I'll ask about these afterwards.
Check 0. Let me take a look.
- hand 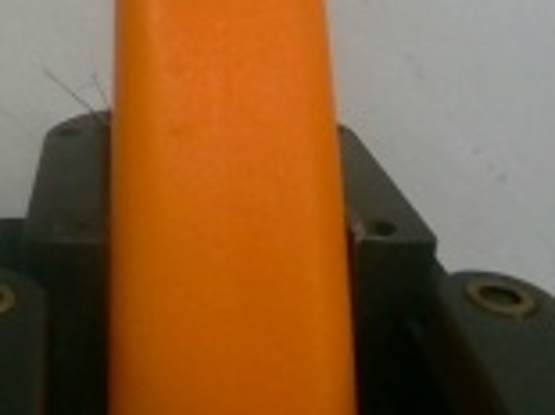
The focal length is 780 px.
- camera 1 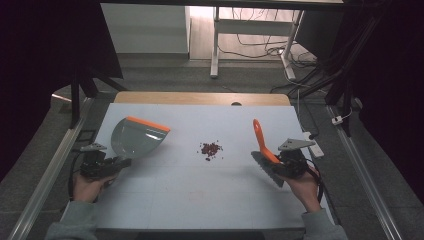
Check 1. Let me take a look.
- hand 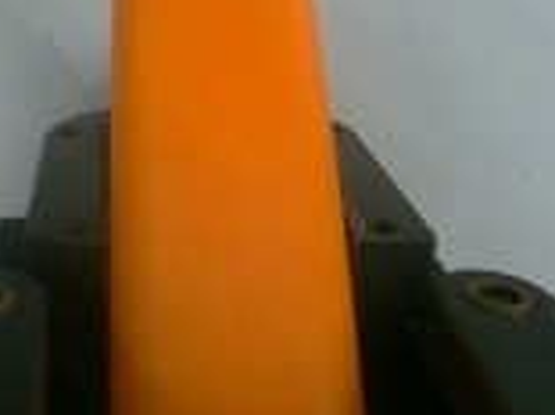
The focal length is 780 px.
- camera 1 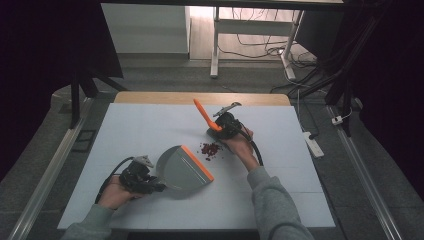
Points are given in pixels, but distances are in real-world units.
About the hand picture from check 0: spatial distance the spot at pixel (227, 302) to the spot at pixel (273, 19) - 0.03 m.
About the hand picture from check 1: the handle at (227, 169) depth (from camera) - 0.08 m.
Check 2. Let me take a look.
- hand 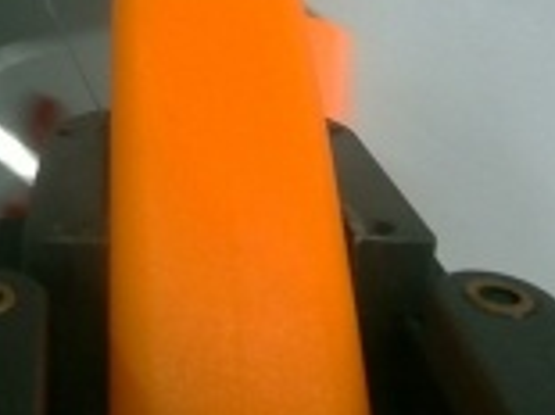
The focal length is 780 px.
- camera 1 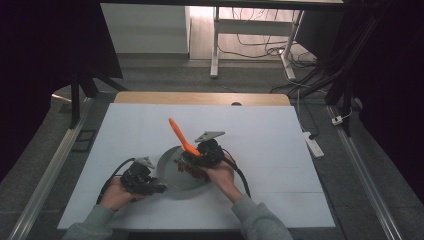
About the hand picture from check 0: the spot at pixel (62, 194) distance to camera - 0.08 m.
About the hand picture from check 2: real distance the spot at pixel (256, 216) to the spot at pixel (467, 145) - 0.11 m.
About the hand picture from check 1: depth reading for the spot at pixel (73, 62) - 0.15 m.
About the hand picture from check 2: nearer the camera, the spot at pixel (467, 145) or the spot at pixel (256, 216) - The spot at pixel (256, 216).
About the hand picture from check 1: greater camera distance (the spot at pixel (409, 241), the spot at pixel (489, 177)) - The spot at pixel (489, 177).
